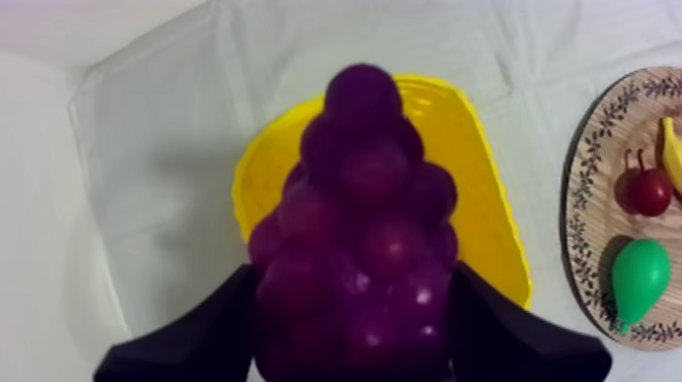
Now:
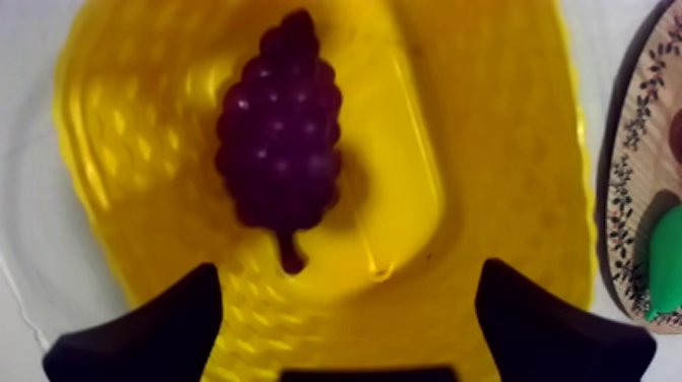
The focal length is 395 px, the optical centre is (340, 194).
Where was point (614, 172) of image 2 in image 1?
[569, 226]
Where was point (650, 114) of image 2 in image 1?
[592, 182]
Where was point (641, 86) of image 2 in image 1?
[582, 164]
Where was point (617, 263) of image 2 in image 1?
[587, 292]
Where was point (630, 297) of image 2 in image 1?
[605, 319]
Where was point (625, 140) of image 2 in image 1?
[575, 203]
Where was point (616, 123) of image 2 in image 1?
[565, 193]
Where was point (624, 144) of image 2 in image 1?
[574, 206]
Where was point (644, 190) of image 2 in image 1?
[599, 237]
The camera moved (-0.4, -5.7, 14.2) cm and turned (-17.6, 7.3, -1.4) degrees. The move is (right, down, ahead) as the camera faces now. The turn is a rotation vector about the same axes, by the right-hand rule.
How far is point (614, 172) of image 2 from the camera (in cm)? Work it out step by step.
Same point in image 1: (569, 226)
Lens distortion: too large to triangulate
Estimated depth ≈ 22.0 cm
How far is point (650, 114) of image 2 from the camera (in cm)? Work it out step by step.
Same point in image 1: (592, 182)
Lens distortion: too large to triangulate
Estimated depth ≈ 20.8 cm
